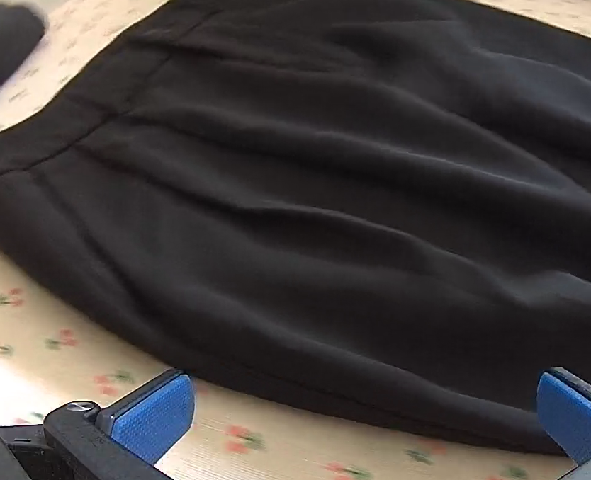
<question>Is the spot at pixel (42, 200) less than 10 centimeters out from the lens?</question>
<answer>Nope</answer>
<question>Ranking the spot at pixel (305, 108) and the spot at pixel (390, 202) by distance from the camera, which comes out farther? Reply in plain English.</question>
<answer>The spot at pixel (305, 108) is the more distant one.</answer>
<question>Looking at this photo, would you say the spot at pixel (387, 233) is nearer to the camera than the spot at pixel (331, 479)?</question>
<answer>Nope</answer>
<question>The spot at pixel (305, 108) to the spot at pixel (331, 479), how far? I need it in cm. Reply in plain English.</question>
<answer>Just about 20.1 centimeters.</answer>
